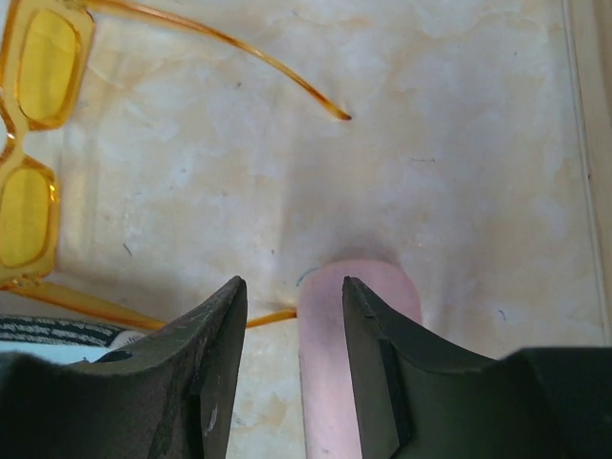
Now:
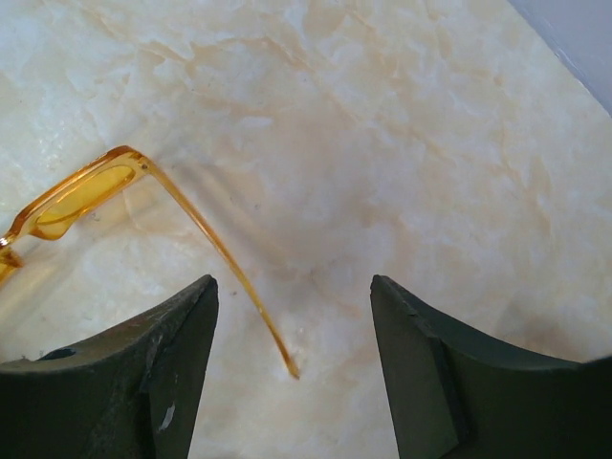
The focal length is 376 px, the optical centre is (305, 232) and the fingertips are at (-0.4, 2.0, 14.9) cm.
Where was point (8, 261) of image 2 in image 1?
[41, 172]
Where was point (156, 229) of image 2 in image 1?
[136, 76]
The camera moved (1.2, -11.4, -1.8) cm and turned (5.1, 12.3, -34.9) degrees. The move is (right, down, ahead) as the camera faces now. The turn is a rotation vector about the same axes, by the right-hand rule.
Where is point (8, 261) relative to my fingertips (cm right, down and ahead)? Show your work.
Same point in image 1: (41, 172)
Lens distortion: small
Without the rotation = (41, 172) rotated by (-5.1, -12.3, 34.9) degrees = (5, 11)
Disparity in y = 11 - 261 = -250 px
Pixels from centre = 11 - 232 = -221 px
Depth = (focal length * move down - pixels from centre * move ahead) / disparity = (376 * (-11.4) - (-221) * (-1.8)) / (-250) = (-4286.4 - 397.8) / (-250) = -4684.2 / (-250) = 18.7 cm
Right of the camera: about -15.0 cm
Down from the camera: about 1.5 cm
From the fingertips = (right, down, depth) - fingertips = (-15.0, 1.5, 18.7) - (-0.4, 2.0, 14.9) = (-14.6, -0.5, 3.8) cm
Between the fingers? no
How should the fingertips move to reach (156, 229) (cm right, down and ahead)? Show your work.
Same point in image 1: (136, 76)
Lens distortion: small
Without the rotation = (136, 76) rotated by (-5.1, -12.3, 34.9) degrees = (166, 5)
Disparity in y = 5 - 229 = -224 px
Pixels from centre = 5 - 232 = -227 px
Depth = (focal length * move down - pixels from centre * move ahead) / disparity = (376 * (-11.4) - (-227) * (-1.8)) / (-224) = (-4286.4 - 408.6) / (-224) = -4695 / (-224) = 21.0 cm
Right of the camera = (x - centre x) * depth / focal length = (156 - 305) * 21.0 / 376 = -8.3 cm
Down from the camera = (y - centre y) * depth / focal length = (229 - 232) * 21.0 / 376 = -0.2 cm
From the fingertips = (right, down, depth) - fingertips = (-8.3, -0.2, 21.0) - (-0.4, 2.0, 14.9) = (-7.9, -2.2, 6.1) cm
Between the fingers? no
